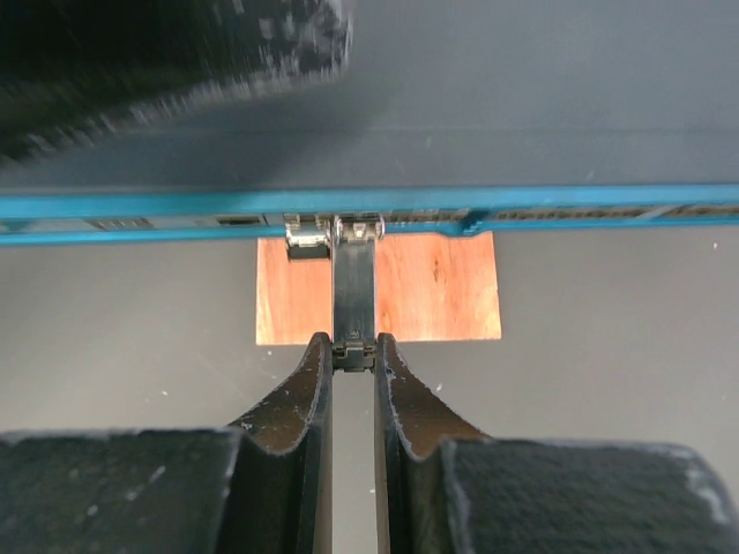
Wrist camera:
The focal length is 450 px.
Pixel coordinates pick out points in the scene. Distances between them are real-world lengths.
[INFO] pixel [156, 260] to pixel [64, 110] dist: 37.0 centimeters
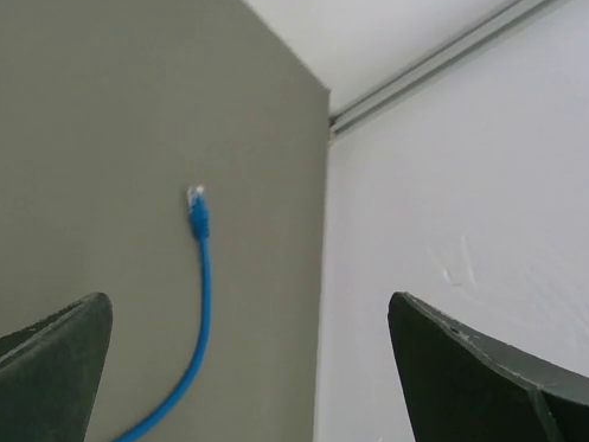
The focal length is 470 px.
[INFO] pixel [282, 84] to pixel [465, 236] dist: 30.0 centimeters
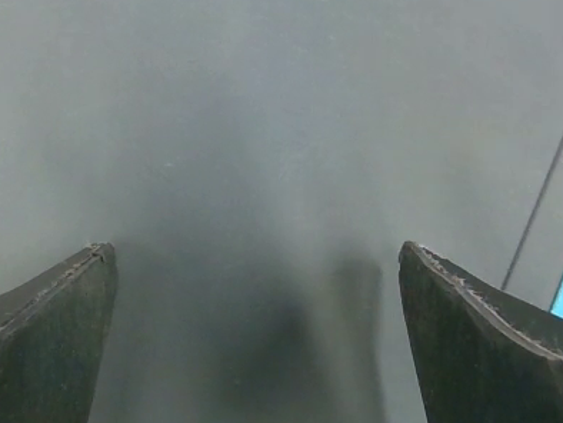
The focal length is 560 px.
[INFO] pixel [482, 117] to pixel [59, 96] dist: 13.1 centimeters
